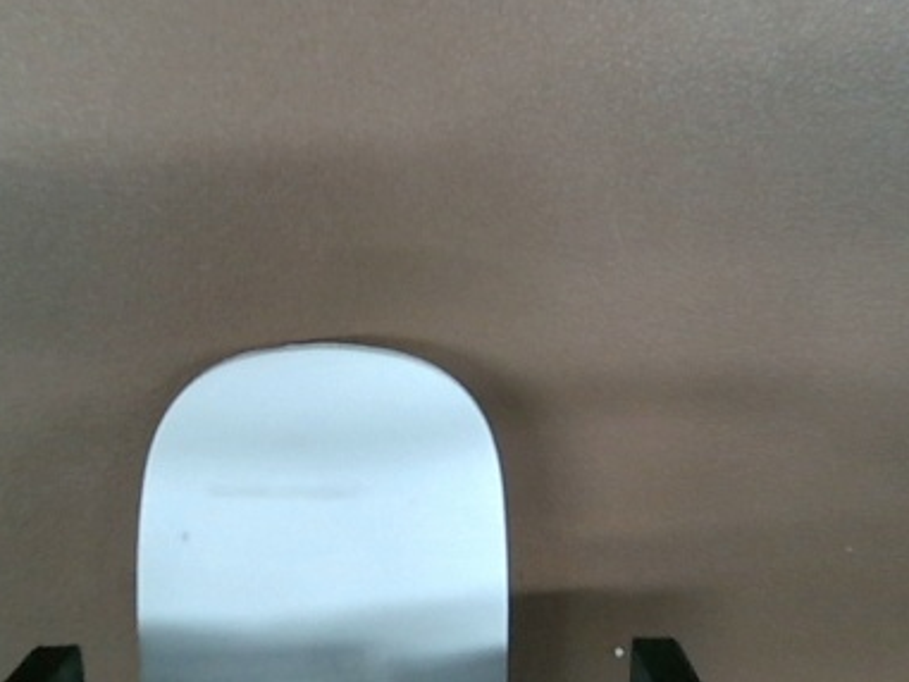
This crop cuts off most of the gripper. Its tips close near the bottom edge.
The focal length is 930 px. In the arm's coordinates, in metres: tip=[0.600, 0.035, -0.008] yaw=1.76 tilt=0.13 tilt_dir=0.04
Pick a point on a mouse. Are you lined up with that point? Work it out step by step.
Mouse: pixel (325, 623)
Where the gripper would land: (362, 660)
Offset right in the picture ≈ -0.004 m
Offset up in the picture ≈ 0.018 m
Picture right, in the arm's axes = (cos(yaw), sin(yaw)) = (cos(1.76), sin(1.76)) = (-0.188, 0.982)
Picture up, in the arm's axes = (-sin(yaw), cos(yaw)) = (-0.982, -0.188)
Move = offset right × picture right + offset up × picture up = -0.004 × (-0.188, 0.982) + 0.018 × (-0.982, -0.188) = (-0.017, -0.007) m
New position = tip + move = (0.600, 0.035) + (-0.017, -0.007) = (0.583, 0.028) m
Length of the move = √((-0.017)² + (-0.007)²) = 0.018 m
Lined up (within 0.02 m)? 0.018 < 0.02, so yes
